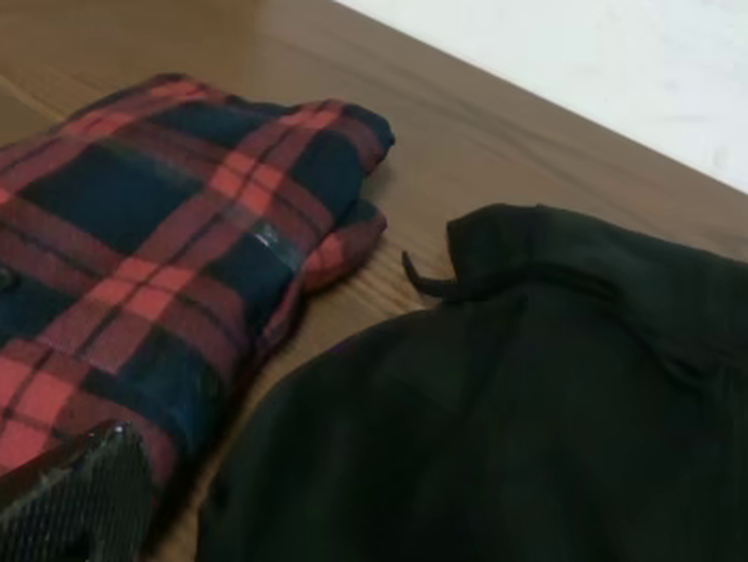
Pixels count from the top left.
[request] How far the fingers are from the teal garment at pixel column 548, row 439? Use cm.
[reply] 16.6 cm
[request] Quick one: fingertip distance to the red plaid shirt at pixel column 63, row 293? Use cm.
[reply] 19.9 cm
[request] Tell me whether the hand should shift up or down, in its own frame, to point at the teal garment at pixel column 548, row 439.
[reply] down
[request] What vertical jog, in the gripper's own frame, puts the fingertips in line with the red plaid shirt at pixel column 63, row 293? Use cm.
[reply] 5.9 cm down
